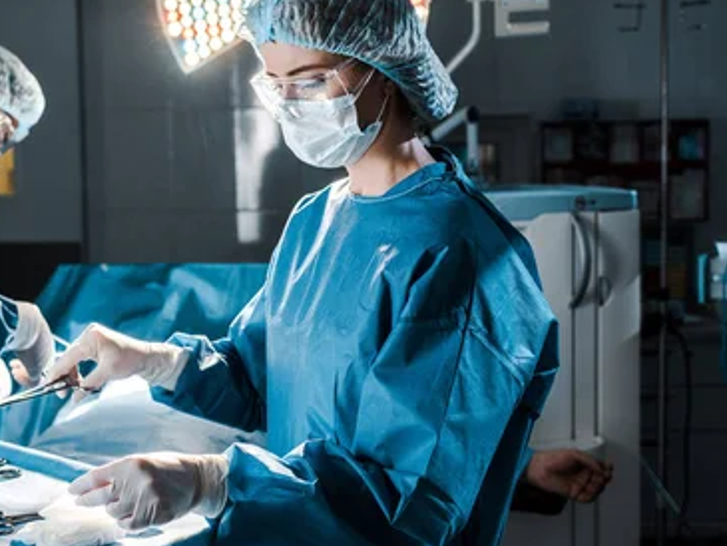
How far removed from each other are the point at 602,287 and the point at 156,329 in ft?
3.39

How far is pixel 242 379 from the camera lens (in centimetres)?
171

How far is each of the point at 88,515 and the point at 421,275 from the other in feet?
1.64

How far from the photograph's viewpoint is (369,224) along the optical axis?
1415 mm

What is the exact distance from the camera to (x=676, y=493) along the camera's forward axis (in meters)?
3.91

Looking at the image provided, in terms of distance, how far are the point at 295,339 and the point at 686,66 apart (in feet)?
9.98

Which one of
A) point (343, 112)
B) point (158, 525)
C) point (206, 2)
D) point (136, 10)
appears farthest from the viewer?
point (136, 10)

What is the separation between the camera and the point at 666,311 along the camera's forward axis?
3645mm

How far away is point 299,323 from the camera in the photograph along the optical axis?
1.44 m

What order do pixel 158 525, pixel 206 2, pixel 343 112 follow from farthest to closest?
pixel 206 2
pixel 343 112
pixel 158 525

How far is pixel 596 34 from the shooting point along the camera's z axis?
4.05 metres

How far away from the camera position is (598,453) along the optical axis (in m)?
2.44

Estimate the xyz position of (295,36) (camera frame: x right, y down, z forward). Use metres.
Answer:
(-0.09, -0.32, 1.42)

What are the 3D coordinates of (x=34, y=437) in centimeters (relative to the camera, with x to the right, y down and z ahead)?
(-75, 37, 236)

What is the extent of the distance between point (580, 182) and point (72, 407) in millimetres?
2427

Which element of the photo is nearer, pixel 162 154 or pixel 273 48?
pixel 273 48

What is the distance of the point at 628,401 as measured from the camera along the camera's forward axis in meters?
2.48

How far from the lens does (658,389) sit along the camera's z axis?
3642mm

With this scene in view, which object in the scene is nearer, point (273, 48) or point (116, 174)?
point (273, 48)

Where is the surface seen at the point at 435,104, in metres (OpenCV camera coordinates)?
(0.11, -0.25, 1.54)

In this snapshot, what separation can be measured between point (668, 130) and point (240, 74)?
162cm

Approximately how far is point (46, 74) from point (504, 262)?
3.11 m

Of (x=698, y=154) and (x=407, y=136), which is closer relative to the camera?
(x=407, y=136)
